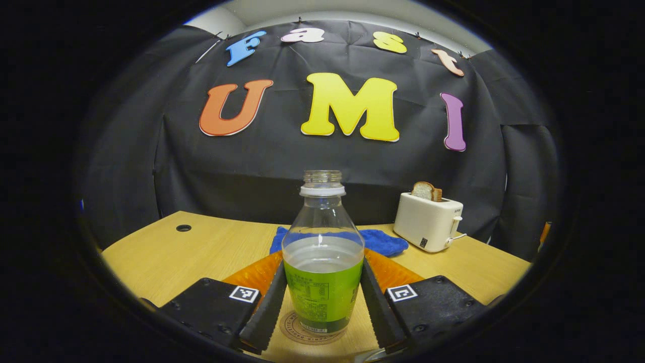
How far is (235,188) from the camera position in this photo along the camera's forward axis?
0.469m

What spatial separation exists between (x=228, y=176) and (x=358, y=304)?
0.512 metres

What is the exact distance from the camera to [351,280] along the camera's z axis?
0.305ft

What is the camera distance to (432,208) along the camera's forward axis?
33.3 cm

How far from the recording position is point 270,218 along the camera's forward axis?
495 mm

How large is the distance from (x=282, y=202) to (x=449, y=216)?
474 millimetres

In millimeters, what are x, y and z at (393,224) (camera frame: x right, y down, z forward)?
(265, 166, 544)

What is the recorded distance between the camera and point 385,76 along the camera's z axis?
18.11 inches

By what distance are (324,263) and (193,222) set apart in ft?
1.745

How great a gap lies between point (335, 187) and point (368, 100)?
510mm

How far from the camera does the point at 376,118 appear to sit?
473 mm

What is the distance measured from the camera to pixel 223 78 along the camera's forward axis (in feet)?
1.484

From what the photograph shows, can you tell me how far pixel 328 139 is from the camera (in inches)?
18.62

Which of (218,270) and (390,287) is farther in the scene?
(218,270)

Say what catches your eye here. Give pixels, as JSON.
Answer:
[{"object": "round coaster", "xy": [297, 334]}]

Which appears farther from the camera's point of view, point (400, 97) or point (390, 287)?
point (400, 97)

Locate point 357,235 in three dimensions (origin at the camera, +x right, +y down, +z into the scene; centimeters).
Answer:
(2.5, 4.1, 10.7)

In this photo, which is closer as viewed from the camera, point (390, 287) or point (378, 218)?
point (390, 287)
